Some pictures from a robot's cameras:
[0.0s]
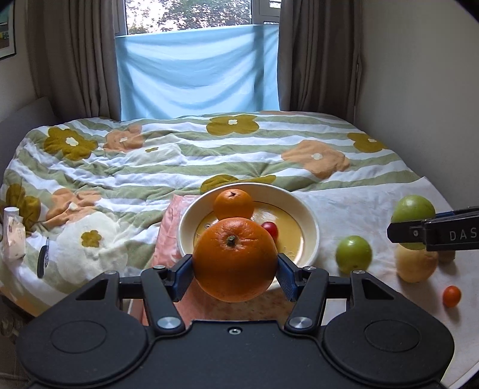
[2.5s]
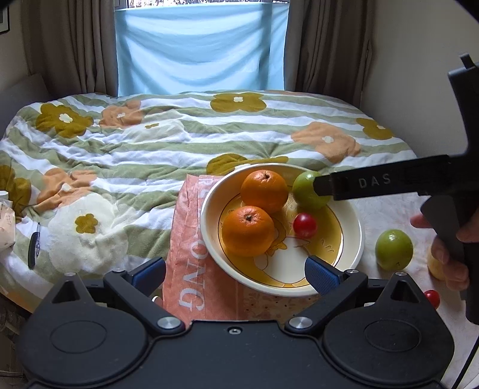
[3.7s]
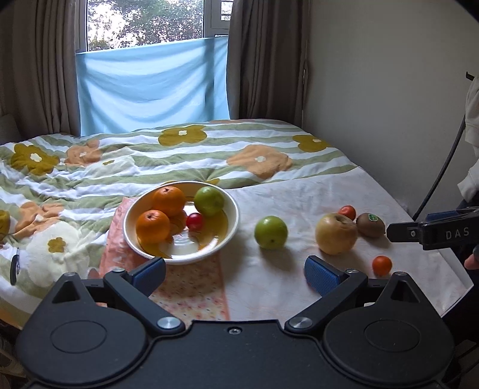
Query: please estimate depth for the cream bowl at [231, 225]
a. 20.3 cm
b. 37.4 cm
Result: b
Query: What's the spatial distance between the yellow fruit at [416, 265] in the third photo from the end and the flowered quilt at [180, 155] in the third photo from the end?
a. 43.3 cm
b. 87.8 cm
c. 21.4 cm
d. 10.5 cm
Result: b
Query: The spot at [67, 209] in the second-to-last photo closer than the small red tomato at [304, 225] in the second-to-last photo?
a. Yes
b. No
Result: b
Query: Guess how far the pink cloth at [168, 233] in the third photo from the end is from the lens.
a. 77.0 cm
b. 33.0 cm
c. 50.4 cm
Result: b
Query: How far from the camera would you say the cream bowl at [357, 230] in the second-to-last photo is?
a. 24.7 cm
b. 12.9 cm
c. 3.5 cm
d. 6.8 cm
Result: a
